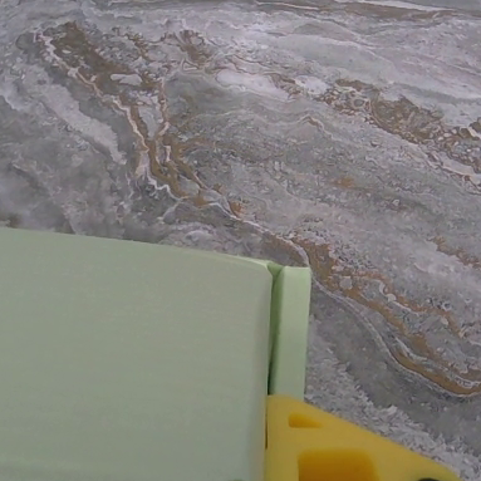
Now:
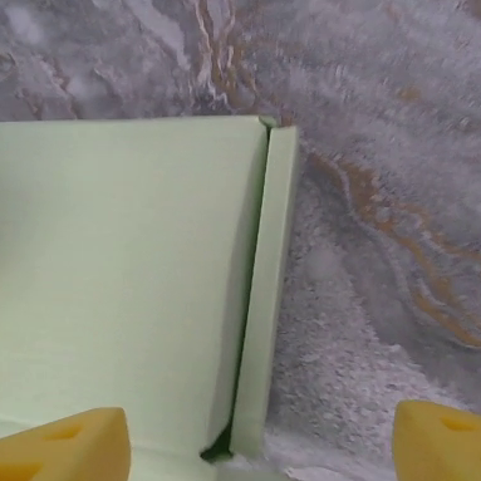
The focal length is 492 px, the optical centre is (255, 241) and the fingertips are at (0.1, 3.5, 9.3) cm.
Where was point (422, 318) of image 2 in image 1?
[409, 375]
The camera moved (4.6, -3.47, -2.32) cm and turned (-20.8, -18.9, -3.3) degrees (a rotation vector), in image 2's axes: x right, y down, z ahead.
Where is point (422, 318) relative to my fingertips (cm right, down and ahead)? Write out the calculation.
Match in image 1: (409, 375)
Lens distortion: small
With the camera's turn undone = (409, 375) rotated by (20.8, 18.9, 3.3) degrees = (602, 214)
Shift in x = 602 − 422 = 180 px
Pixels from centre = 602 − 255 = 347 px
Depth = (focal length × move right − pixels from centre × move ahead) / shift = (492 × 4.6 − 347 × (-2.32)) / 180 = (2263.2 − (-805.04)) / 180 = 3068.24 / 180 = 17.0 cm
Right of the camera = (x − centre x) × depth / focal length = (422 − 255) × 17.0 / 492 = 5.8 cm
Down from the camera = (y − centre y) × depth / focal length = (318 − 241) × 17.0 / 492 = 2.7 cm
From the fingertips = (right, down, depth) − fingertips = (5.8, 2.7, 17.0) − (0.1, 3.5, 9.3) = (5.7, -0.8, 7.7) cm
Would closing now pinch that exact spot? no
